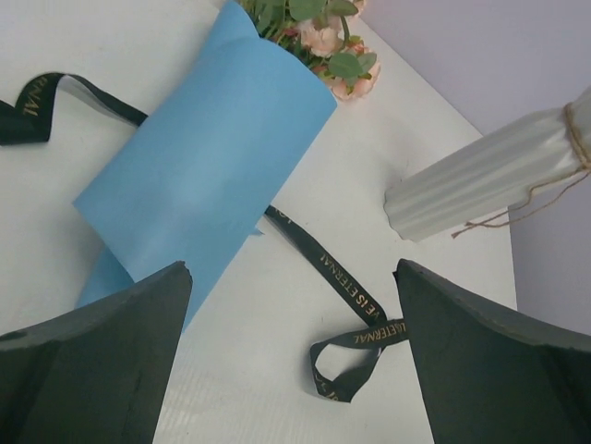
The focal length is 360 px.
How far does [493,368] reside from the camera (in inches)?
3.07

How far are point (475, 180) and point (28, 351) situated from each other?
0.400 m

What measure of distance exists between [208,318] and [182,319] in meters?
0.158

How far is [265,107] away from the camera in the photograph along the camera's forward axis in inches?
12.47

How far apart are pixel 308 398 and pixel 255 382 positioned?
55 mm

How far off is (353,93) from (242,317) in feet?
1.095

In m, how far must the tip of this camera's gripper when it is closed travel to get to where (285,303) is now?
0.195

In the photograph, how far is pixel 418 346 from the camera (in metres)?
0.125

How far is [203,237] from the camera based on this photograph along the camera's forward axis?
0.269 meters

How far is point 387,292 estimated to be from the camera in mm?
418

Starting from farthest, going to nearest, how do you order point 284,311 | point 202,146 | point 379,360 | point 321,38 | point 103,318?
point 321,38 → point 379,360 → point 284,311 → point 202,146 → point 103,318

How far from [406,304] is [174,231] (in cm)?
17.8

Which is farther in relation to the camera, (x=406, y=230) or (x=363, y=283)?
(x=406, y=230)

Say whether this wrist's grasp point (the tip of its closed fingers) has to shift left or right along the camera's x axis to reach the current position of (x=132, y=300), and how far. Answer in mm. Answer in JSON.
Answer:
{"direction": "left", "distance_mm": 45}

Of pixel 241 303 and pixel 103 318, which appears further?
pixel 241 303

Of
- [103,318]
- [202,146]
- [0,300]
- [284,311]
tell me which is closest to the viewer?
[103,318]

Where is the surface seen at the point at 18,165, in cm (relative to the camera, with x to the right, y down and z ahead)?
(-19.8, -4.4, 25.4)

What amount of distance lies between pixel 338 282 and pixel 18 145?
296mm

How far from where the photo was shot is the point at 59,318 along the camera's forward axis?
0.088 metres

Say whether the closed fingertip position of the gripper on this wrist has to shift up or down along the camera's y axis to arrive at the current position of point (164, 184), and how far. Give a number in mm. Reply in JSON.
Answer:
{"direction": "up", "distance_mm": 48}

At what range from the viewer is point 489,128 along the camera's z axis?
0.731 m

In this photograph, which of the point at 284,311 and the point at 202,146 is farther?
the point at 284,311

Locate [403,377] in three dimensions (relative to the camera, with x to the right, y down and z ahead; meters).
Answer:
(0.115, 0.163, 0.388)

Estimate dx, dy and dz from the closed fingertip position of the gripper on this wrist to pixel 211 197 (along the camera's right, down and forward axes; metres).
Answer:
(-0.065, -0.040, 0.128)

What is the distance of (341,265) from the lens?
1.289 feet

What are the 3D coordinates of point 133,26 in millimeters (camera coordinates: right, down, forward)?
(-159, -194, 346)

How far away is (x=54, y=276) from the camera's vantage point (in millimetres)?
242
